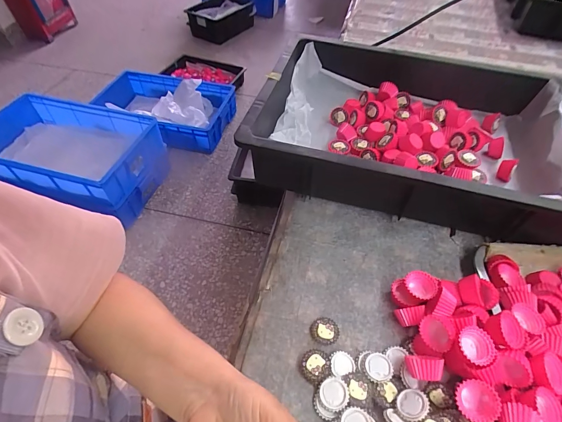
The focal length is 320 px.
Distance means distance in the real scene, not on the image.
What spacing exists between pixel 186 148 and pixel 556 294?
158.4cm

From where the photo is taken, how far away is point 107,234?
30.9 centimetres

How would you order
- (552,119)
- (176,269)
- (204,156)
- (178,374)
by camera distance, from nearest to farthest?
(178,374) < (552,119) < (176,269) < (204,156)

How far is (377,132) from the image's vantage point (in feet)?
1.636

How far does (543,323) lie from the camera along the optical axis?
0.324 meters

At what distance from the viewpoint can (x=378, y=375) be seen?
0.310m

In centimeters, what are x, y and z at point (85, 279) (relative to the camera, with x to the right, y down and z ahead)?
(-17.0, 5.9, 28.5)

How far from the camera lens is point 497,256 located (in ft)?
1.248

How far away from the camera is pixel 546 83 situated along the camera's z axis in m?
0.515

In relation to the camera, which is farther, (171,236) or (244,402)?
(171,236)

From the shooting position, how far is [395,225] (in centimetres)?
43.3

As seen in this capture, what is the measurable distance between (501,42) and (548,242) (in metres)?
0.633

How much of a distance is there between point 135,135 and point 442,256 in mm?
1394

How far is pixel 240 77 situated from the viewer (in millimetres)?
2128

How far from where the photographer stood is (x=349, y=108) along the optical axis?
1.931 feet

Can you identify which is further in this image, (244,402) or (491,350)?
(491,350)

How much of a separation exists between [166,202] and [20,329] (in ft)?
4.160

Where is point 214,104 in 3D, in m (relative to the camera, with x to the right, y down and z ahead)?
(-0.383, -0.611, 1.862)

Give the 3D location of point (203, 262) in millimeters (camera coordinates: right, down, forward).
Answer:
(-296, 197, 1235)

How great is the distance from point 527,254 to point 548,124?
23.2 cm

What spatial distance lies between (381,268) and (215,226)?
3.359 feet

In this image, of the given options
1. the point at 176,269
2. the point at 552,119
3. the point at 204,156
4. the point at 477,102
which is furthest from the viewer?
the point at 204,156
